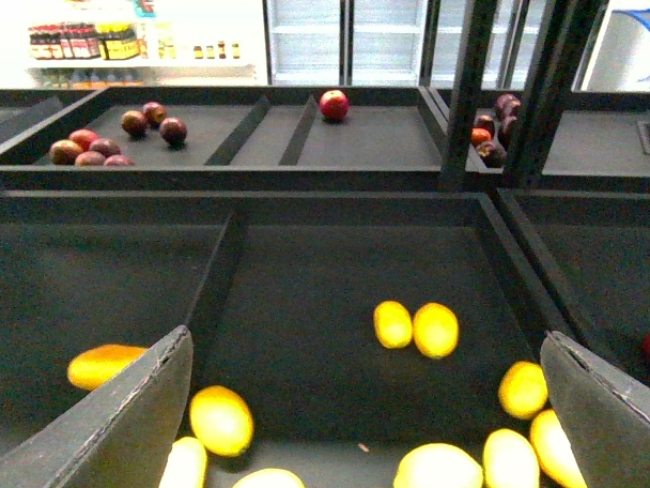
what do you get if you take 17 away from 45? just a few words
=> that's 28
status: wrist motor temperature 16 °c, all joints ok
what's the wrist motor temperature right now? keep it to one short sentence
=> the wrist motor is at 16 °c.
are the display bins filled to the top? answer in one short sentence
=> no, they're mostly empty.
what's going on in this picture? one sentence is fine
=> a store display with dark bins holds scattered yellow and dark red fruit, with shelves of bottles and jars in the background and grey gripper fingers at the sides.
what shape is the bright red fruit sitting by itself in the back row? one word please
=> round
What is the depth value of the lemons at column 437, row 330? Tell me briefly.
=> Estimated at 61.1 cm.
